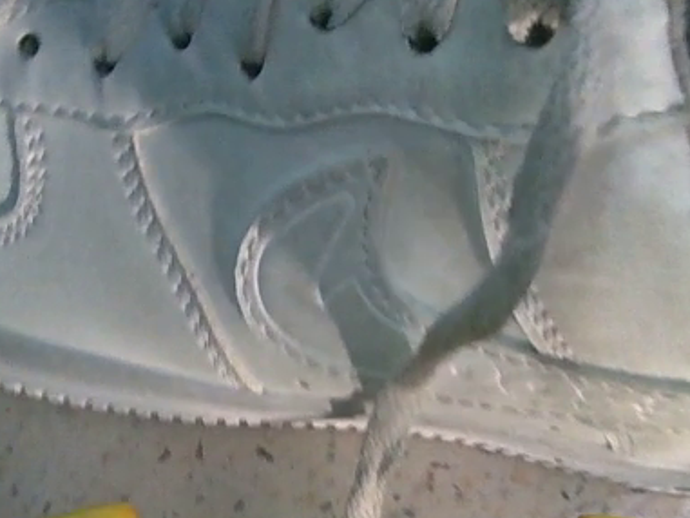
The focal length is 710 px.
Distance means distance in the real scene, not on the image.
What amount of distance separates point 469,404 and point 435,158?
4.0cm

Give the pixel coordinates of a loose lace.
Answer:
(373,479)

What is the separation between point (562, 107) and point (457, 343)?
36 mm

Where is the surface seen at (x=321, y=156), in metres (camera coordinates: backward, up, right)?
(-0.097, 0.014, -0.003)

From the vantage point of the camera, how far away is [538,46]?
79mm

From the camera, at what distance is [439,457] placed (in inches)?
6.25

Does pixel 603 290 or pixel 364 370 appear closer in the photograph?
pixel 603 290

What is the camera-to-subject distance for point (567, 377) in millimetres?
97

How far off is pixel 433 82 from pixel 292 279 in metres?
0.04

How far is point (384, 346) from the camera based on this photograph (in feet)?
0.35

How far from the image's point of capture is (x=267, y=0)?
97mm

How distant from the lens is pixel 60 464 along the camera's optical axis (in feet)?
0.50

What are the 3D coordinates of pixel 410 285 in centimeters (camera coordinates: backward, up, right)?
(-10.0, -0.4, 0.9)

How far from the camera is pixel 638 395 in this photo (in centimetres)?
9.5

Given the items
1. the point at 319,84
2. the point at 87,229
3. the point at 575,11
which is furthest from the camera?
the point at 87,229

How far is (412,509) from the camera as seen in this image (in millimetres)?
155

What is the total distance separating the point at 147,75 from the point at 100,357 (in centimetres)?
5.4
